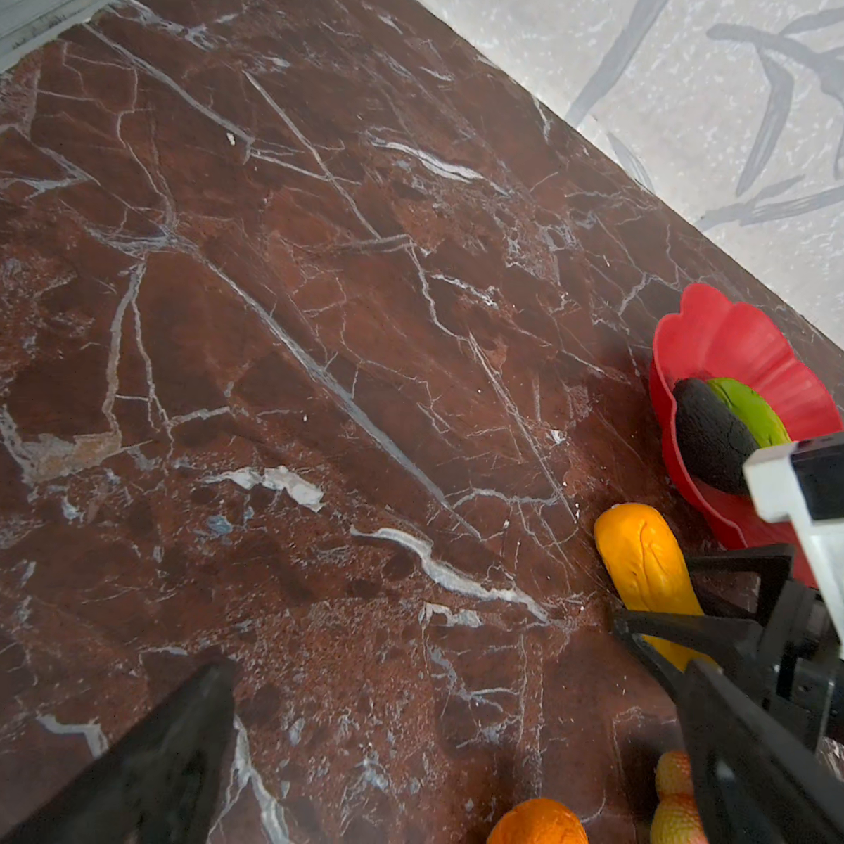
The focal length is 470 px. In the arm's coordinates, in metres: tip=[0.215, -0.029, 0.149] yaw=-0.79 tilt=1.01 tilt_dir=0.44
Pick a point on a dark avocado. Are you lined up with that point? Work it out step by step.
Dark avocado: at (710, 438)
Where the gripper would land if it went straight down: (294, 682)
Gap right in the image ~ 0.275 m
Gap up in the image ~ 0.148 m
Image right, in the arm's axes = (cos(yaw), sin(yaw)) = (cos(-0.79), sin(-0.79)) = (0.704, -0.710)
Image up, in the arm's axes = (-sin(yaw), cos(yaw)) = (0.710, 0.704)
Move = gap right * image right + gap up * image up = 0.275 * (0.704, -0.710) + 0.148 * (0.710, 0.704) = (0.299, -0.091) m
Goal = tip + move = (0.215, -0.029) + (0.299, -0.091) = (0.514, -0.120) m
Length of the move = sqrt(0.299**2 + (-0.091)**2) = 0.313 m
Lined up (within 0.02 m)? 0.313 >= 0.02, so no
